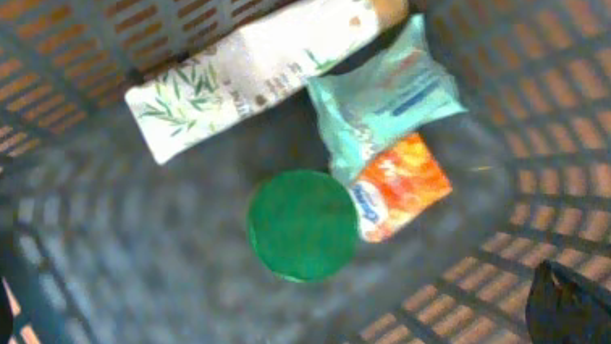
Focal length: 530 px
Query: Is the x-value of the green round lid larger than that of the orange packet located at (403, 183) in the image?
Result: No.
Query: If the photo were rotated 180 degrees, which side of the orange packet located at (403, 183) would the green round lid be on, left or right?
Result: Right.
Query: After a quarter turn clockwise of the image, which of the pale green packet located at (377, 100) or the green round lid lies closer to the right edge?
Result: The pale green packet.
